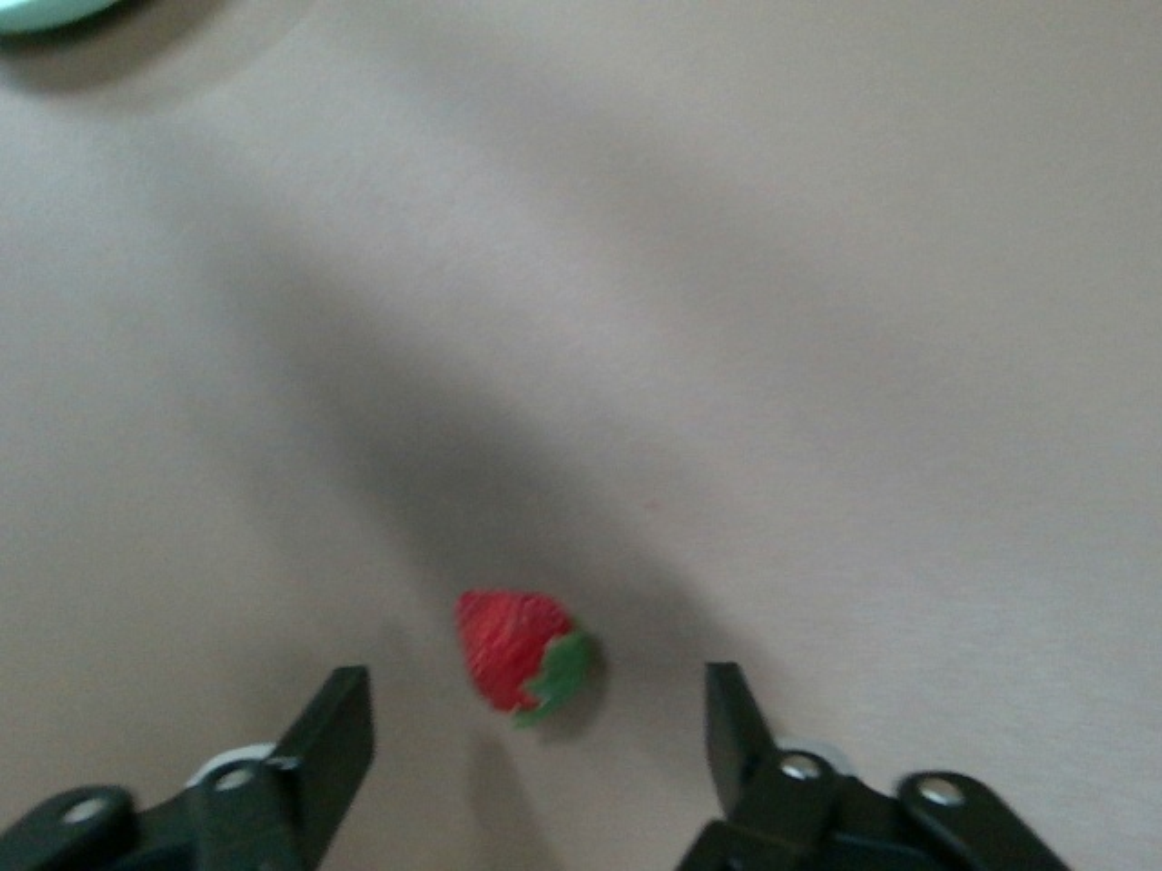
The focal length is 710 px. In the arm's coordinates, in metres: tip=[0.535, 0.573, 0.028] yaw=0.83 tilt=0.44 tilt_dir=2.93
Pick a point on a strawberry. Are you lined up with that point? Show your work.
Strawberry: pixel (521, 655)
Where the gripper would land: (545, 691)
Offset right in the picture ≈ -0.006 m
Offset up in the picture ≈ 0.008 m
Picture right, in the arm's axes = (cos(yaw), sin(yaw)) = (cos(0.83), sin(0.83)) = (0.675, 0.738)
Picture up, in the arm's axes = (-sin(yaw), cos(yaw)) = (-0.738, 0.675)
Move = offset right × picture right + offset up × picture up = -0.006 × (0.675, 0.738) + 0.008 × (-0.738, 0.675) = (-0.010, 0.001) m
New position = tip + move = (0.535, 0.573) + (-0.010, 0.001) = (0.525, 0.574) m
Length of the move = √((-0.010)² + 0.001²) = 0.010 m
Lined up (within 0.02 m)? 0.010 < 0.02, so yes
